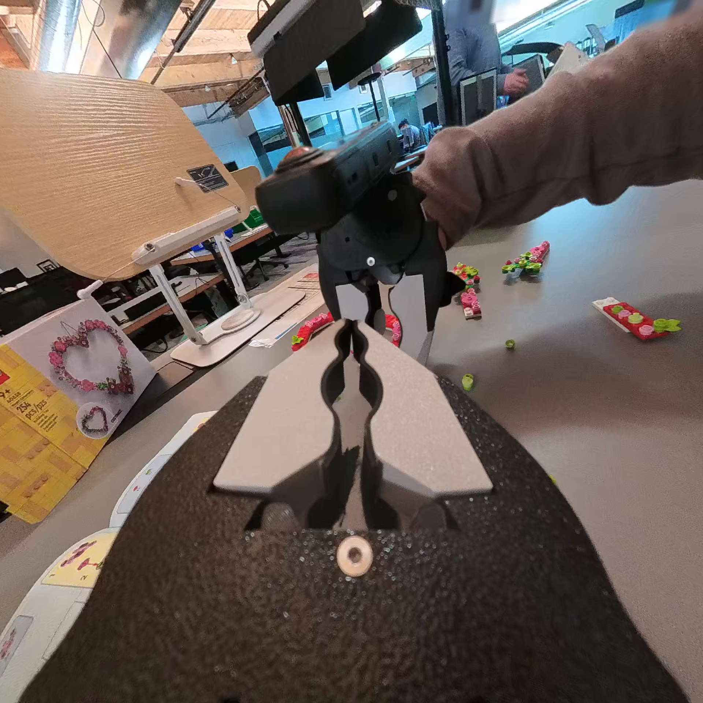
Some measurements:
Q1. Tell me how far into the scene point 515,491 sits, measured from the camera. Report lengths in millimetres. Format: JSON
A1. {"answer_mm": 64}

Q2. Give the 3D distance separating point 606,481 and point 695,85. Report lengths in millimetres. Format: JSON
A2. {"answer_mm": 216}

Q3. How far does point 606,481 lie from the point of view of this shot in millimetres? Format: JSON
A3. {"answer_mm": 154}

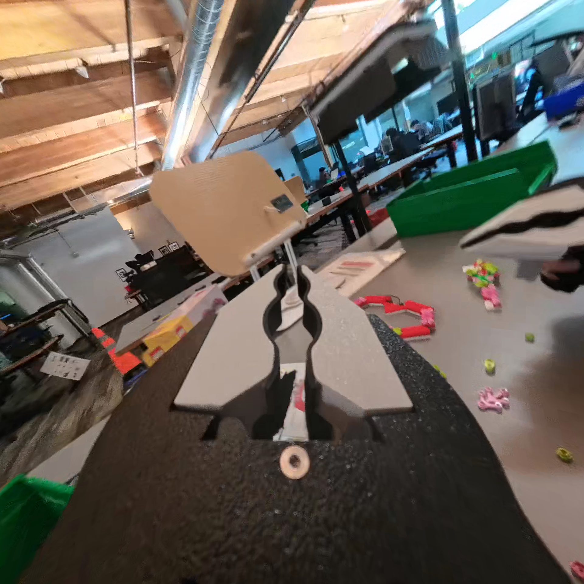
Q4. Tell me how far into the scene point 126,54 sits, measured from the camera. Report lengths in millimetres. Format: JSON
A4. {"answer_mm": 3193}

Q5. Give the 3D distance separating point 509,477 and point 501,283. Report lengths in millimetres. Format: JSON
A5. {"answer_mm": 276}

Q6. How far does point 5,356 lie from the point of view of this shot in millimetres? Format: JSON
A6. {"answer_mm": 3593}

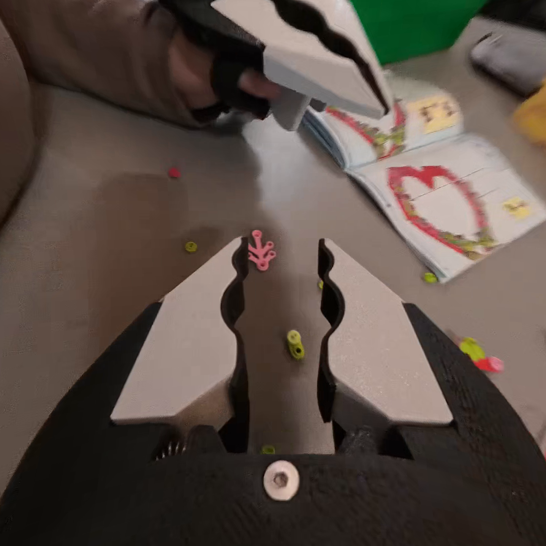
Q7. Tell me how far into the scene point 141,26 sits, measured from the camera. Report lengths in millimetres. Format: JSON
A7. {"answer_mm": 208}

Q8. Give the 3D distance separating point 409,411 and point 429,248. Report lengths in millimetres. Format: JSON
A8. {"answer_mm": 202}

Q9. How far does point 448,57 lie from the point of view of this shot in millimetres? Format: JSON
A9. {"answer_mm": 425}

